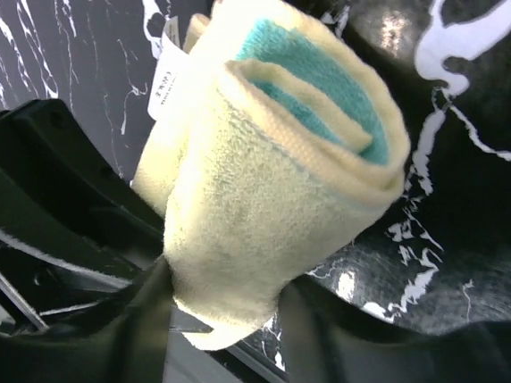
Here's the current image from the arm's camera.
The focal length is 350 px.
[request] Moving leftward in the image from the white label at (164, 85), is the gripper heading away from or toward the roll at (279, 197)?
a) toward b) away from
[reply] b
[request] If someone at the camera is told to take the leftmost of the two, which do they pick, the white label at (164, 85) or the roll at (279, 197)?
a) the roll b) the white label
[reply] b
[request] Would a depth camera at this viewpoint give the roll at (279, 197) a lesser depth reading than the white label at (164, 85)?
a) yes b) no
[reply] a
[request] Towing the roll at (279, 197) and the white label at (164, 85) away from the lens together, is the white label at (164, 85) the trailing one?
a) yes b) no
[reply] b
